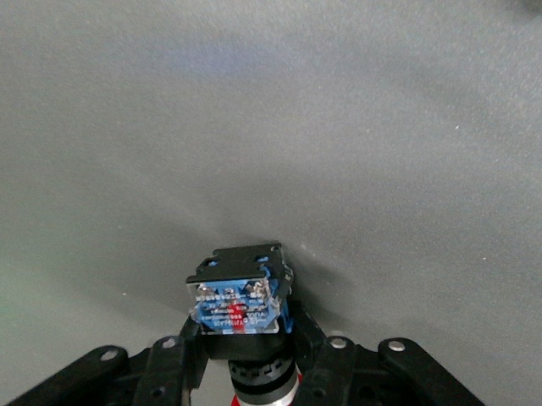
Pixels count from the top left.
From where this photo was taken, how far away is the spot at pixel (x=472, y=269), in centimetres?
Around 12.9 cm.

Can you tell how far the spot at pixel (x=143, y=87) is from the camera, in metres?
Somewhere near 0.129 m.

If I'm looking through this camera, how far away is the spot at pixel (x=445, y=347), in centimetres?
Its depth is about 14.4 cm.

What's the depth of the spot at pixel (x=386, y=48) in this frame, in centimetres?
Close to 10.8 cm.

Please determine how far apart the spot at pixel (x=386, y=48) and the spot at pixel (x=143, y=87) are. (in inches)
Best guess: 3.6 in.

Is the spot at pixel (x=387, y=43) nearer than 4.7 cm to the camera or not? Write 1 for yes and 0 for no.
0

